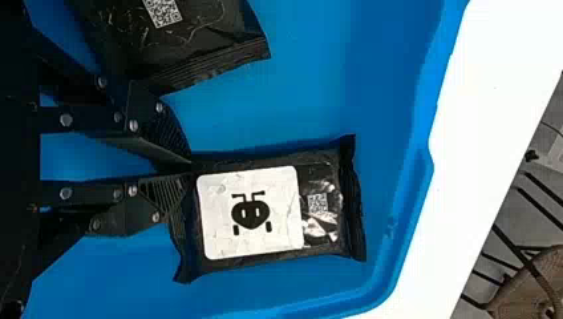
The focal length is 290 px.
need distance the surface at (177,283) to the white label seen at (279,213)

9.0 centimetres

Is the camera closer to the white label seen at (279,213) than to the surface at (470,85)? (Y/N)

Y

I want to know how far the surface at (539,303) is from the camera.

128.0 centimetres

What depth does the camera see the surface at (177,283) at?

20.1 centimetres

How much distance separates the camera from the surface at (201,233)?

18.2 centimetres

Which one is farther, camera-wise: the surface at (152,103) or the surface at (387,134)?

the surface at (387,134)

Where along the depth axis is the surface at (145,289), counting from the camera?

19.7 centimetres

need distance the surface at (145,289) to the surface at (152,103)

13.4 centimetres

